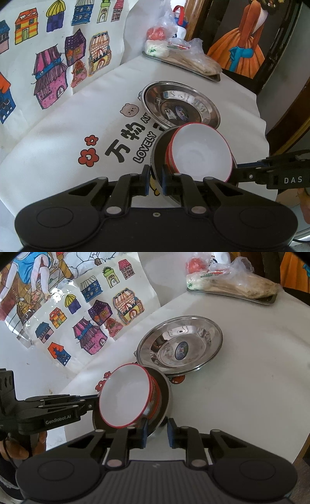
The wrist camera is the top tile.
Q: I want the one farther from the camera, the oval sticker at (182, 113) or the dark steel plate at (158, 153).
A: oval sticker
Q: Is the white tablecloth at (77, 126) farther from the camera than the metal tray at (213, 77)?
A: no
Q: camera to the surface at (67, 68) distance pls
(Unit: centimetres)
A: 22.7
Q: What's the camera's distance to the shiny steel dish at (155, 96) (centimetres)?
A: 29.8
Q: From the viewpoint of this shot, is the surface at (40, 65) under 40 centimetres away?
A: yes
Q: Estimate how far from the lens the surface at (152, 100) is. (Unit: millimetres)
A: 284
